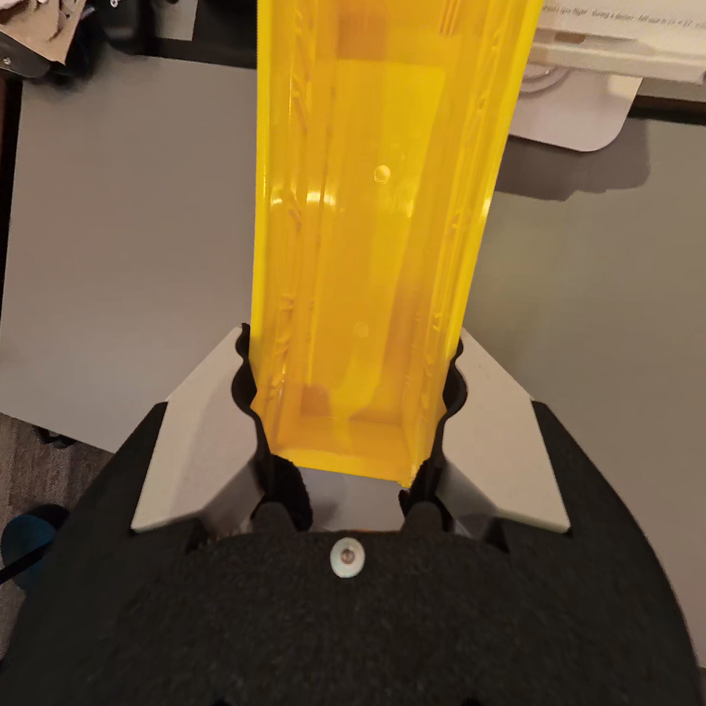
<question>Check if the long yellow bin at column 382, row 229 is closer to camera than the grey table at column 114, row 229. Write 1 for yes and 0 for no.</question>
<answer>1</answer>
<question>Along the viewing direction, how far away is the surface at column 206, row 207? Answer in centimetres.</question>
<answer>41.0 centimetres</answer>
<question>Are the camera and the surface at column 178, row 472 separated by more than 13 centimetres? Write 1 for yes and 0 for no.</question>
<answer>0</answer>
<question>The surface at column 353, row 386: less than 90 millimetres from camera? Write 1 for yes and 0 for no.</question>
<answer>0</answer>
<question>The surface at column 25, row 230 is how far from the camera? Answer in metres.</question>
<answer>0.462 metres</answer>
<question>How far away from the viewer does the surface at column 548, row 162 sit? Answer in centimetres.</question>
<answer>33.5 centimetres</answer>
